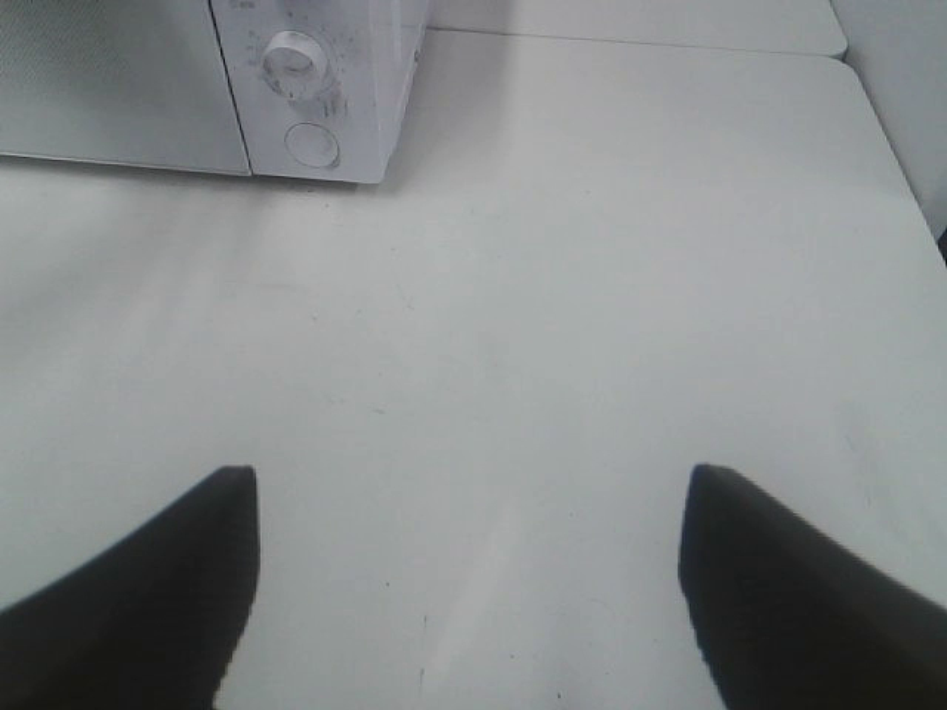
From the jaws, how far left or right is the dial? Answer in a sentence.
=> The off-center distance of the dial from the gripper centerline is 9.7 cm to the left.
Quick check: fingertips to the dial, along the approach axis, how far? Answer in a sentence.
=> Along where the gripper points, the separation between its tips and the dial is 36.0 cm.
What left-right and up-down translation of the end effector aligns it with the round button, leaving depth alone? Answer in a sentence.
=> Centering the claw on the round button means moving it 10.3 cm to the left and 0.9 cm up.
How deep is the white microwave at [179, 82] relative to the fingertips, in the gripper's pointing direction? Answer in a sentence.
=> Looking down the gripper's axis, the fingertips are behind the white microwave by 39.7 cm.
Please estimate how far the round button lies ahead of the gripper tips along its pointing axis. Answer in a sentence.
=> Looking down the gripper's axis, the fingertips are behind the round button by 40.9 cm.
